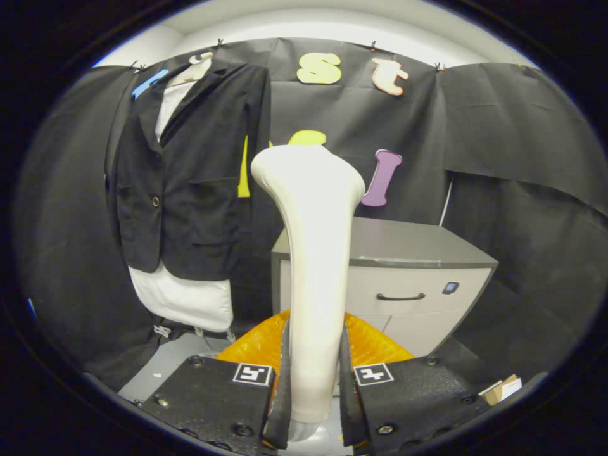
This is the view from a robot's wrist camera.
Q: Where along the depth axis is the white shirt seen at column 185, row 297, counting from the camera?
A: Approximately 42.1 centimetres.
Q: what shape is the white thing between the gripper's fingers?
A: it's long and narrow, flaring out into a wider rounded end at the top.
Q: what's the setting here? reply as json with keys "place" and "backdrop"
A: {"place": "indoors", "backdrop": "black fabric"}
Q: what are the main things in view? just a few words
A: black jacket, cabinet, colourful letters, long white object
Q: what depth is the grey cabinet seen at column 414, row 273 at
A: Approximately 34.4 centimetres.
